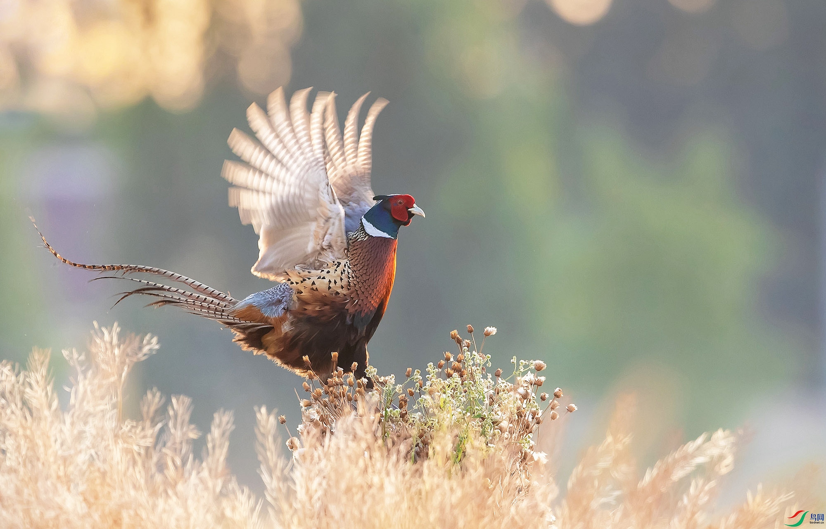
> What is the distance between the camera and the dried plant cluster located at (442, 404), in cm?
Roughly 146.4 centimetres
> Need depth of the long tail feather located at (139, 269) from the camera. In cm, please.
Roughly 185.1 centimetres
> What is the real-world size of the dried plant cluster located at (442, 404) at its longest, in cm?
Roughly 46.9 centimetres
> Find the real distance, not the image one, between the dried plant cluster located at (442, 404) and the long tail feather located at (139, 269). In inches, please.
Roughly 28.5 inches
